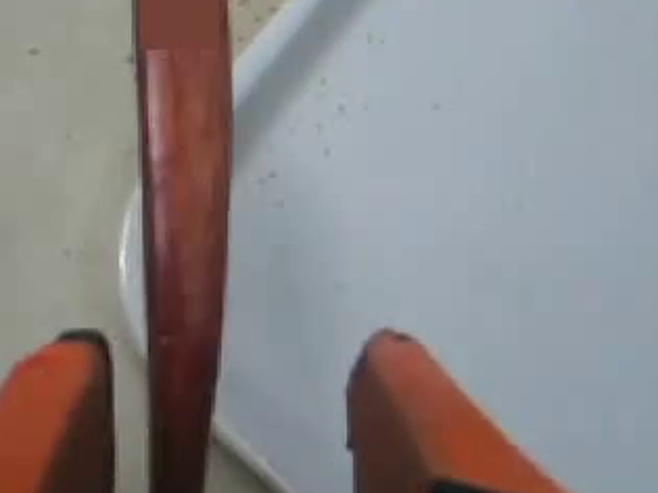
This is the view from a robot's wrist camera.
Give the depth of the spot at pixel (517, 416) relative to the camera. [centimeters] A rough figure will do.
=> 25 centimeters or so.
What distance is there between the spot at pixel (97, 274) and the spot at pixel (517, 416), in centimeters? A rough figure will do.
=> 11 centimeters or so.
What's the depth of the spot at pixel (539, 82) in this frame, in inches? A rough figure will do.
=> It's about 11 inches away.
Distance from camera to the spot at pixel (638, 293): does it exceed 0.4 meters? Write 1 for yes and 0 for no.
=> 0
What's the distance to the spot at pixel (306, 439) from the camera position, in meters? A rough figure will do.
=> The camera is 0.21 meters from the spot at pixel (306, 439).
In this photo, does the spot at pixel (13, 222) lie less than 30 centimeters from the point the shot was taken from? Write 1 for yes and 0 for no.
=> 1
